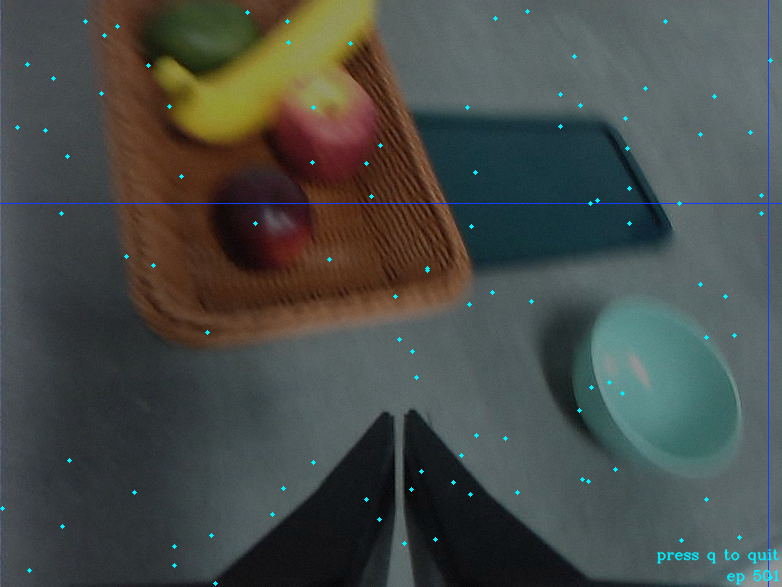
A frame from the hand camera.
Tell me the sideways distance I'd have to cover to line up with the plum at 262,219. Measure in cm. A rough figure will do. left by 8 cm
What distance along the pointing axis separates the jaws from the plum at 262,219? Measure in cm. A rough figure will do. 21 cm
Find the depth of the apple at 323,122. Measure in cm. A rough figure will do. 36 cm
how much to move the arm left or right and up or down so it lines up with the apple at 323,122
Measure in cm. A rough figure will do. left by 5 cm / up by 5 cm
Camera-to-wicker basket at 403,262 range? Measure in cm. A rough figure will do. 38 cm
